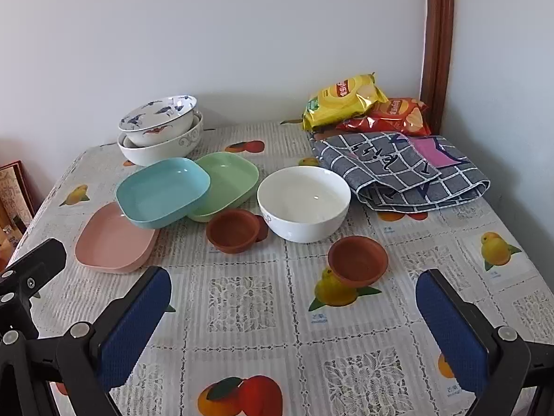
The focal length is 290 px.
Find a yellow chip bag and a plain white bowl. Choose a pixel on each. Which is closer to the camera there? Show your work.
Yellow chip bag: pixel (346, 99), depth: about 56.6 cm
Plain white bowl: pixel (302, 203), depth: about 41.6 cm
Comparison: 41.6 < 56.6
Answer: plain white bowl
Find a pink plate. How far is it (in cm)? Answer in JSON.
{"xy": [112, 245], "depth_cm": 37.4}
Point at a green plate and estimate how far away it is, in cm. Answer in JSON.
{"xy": [235, 177], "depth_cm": 48.6}
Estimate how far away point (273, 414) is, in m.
0.208
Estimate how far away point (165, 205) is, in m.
0.406
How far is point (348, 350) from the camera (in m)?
0.259
